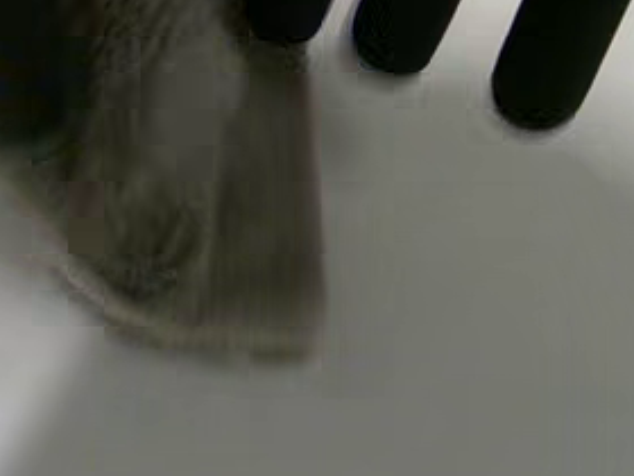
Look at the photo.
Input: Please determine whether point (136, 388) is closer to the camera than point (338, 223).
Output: Yes
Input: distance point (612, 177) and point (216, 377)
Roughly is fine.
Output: About 0.09 metres apart.
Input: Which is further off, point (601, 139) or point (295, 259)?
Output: That would be point (601, 139).
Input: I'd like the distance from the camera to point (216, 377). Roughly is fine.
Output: Maybe 0.11 metres.
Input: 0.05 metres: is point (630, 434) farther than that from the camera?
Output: Yes
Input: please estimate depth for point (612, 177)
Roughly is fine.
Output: About 0.17 metres.
